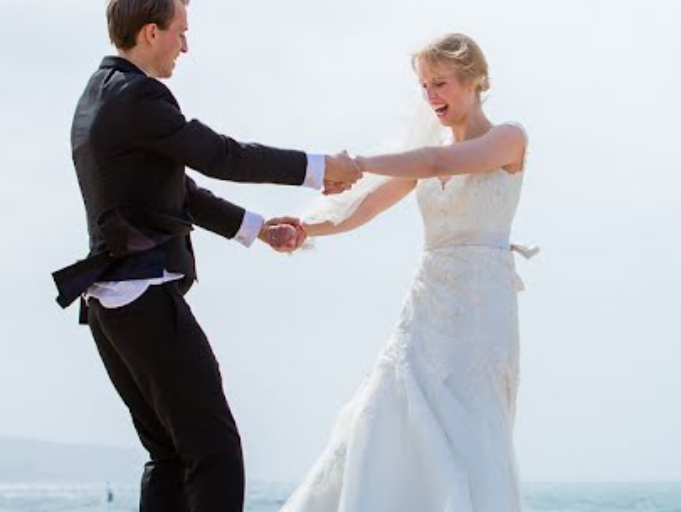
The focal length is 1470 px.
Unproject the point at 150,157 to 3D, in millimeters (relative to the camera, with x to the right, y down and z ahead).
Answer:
(-675, -350, 5212)

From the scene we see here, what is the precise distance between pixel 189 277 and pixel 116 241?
12.0 inches

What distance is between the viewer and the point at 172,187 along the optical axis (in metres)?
5.31

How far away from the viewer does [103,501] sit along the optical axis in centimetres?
6657

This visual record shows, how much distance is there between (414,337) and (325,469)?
64 centimetres

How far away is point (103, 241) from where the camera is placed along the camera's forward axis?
523cm

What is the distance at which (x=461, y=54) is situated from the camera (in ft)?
19.8

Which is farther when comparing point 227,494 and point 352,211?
point 352,211

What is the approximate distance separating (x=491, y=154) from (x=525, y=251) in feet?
1.79

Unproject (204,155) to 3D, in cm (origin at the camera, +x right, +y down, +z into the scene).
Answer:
(-48, -35, 520)

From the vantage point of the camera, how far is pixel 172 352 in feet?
17.0

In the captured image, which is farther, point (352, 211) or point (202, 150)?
point (352, 211)

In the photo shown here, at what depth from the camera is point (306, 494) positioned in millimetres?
5612

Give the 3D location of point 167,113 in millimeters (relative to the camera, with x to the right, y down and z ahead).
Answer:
(-609, -500, 5152)

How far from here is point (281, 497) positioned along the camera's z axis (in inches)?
2227

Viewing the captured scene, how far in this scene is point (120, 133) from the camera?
5.15 m

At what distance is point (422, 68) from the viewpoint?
241 inches

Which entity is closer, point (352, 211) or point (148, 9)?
point (148, 9)

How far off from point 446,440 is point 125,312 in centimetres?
135

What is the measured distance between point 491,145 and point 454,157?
0.17 metres

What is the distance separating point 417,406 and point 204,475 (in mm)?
942
